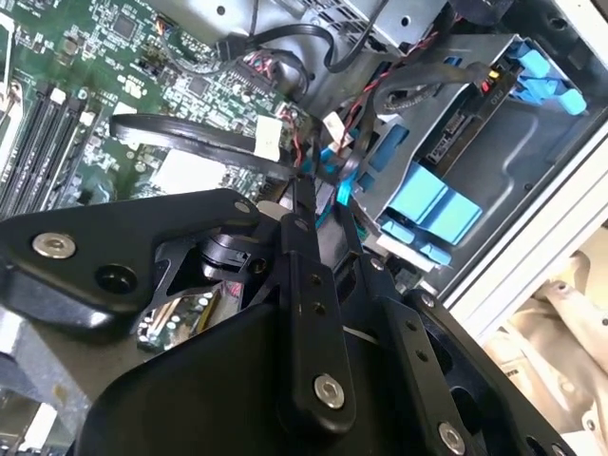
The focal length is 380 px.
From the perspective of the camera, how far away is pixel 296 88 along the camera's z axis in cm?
29.6

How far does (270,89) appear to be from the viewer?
0.287m

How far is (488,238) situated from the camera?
220 millimetres

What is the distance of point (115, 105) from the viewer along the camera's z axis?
272 mm

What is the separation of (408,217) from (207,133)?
113mm

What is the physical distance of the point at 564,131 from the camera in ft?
0.685

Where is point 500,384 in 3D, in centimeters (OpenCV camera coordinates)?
(4.7, 3.7, 8.8)

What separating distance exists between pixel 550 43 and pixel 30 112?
12.63 inches

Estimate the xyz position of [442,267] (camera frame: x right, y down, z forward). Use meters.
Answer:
(0.089, 0.026, 0.239)

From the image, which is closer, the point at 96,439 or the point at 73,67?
the point at 96,439

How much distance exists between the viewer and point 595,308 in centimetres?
63.5

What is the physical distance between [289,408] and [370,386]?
0.076 feet

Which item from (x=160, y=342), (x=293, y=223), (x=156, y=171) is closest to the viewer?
(x=293, y=223)

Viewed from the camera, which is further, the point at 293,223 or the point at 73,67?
the point at 73,67

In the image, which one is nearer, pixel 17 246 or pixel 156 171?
pixel 17 246

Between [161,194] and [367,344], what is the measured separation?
257 mm

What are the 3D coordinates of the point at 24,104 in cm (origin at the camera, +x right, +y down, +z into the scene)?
(-19.4, -8.6, 25.9)

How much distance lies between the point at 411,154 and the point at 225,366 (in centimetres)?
16.3

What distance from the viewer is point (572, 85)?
0.620 feet

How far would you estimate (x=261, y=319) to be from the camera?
0.083 meters

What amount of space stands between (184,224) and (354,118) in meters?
0.184

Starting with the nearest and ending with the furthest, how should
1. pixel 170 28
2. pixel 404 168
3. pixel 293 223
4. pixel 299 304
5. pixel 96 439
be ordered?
pixel 96 439 → pixel 299 304 → pixel 293 223 → pixel 404 168 → pixel 170 28

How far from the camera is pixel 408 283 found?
247 mm
